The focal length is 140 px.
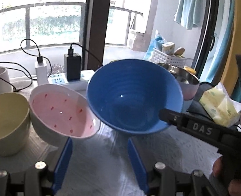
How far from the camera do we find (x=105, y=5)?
395mm

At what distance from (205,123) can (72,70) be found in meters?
0.308

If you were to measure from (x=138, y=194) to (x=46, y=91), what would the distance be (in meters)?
0.223

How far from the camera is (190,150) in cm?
24.2

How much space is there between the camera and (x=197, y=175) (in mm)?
67

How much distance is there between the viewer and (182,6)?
4.518ft

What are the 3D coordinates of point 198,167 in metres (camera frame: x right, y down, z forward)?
(0.161, 0.130, 0.207)

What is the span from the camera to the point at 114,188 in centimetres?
16.0

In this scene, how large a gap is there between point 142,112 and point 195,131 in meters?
0.177

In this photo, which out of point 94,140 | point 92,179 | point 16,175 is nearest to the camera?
point 16,175

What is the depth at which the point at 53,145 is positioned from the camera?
17.3 cm

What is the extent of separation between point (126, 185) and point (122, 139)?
0.089m

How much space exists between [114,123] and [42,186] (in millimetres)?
196

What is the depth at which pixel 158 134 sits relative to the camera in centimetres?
26.8

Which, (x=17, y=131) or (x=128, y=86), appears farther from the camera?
(x=128, y=86)

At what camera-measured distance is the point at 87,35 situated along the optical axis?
0.451 meters

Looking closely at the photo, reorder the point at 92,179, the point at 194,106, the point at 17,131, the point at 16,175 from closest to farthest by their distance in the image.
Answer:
the point at 16,175, the point at 17,131, the point at 92,179, the point at 194,106

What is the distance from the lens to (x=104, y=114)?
24.0 cm

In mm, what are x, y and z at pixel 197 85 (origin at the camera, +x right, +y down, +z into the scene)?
(171, -30, 261)

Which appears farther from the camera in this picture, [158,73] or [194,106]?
[194,106]

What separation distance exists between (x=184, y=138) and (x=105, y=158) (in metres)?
0.182

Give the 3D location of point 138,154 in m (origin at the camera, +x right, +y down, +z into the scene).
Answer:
(0.014, 0.041, 0.091)
